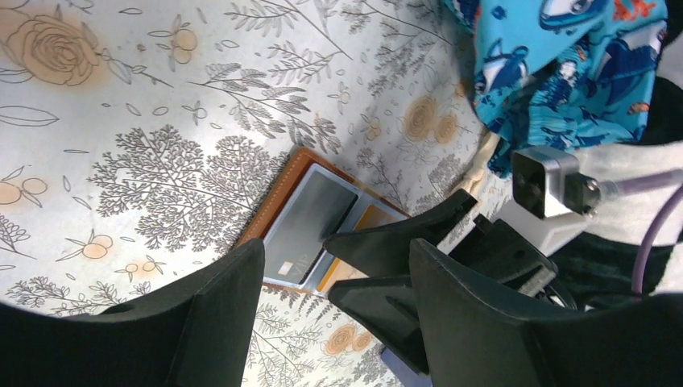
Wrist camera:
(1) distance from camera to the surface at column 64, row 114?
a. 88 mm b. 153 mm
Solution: b
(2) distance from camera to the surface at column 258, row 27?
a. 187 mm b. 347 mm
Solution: a
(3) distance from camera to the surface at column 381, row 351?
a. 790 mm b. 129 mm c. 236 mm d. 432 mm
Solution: d
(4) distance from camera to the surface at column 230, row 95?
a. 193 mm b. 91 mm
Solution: a
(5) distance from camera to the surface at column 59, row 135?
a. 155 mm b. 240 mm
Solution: a
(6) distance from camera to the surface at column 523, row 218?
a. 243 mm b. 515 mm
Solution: a
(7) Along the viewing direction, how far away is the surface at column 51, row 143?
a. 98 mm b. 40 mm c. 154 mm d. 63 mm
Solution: c
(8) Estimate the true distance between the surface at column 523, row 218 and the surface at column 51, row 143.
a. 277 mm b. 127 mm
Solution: a
